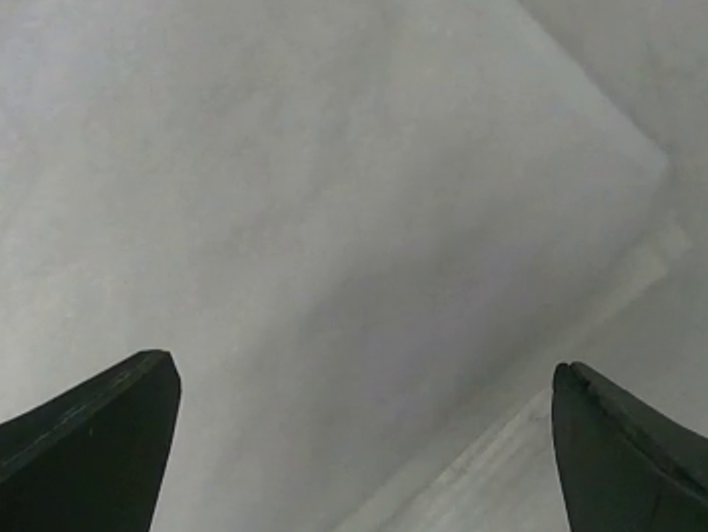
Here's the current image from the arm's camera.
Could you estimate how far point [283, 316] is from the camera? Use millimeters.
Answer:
241 mm
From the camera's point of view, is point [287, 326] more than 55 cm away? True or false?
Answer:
false
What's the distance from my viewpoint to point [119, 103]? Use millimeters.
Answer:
237 mm
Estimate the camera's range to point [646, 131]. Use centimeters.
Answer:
24.1 cm
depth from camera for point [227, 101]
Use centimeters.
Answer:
23.9 cm
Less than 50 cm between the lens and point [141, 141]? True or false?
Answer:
true
